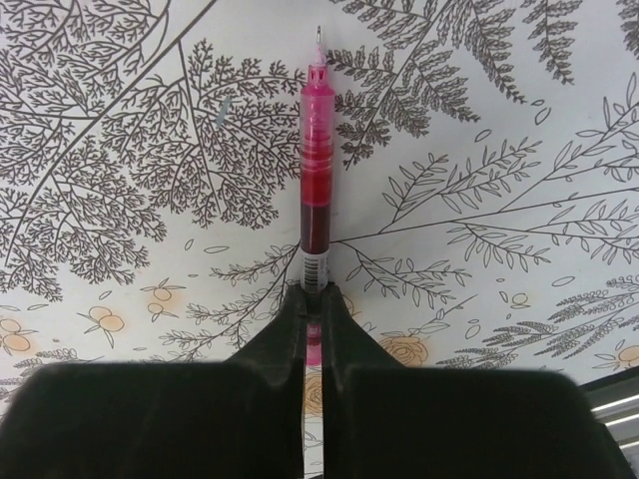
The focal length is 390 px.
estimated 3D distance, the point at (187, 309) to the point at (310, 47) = 0.108 m
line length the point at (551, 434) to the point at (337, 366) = 0.047 m
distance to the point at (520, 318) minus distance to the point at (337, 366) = 0.084 m
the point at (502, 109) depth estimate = 0.111 m
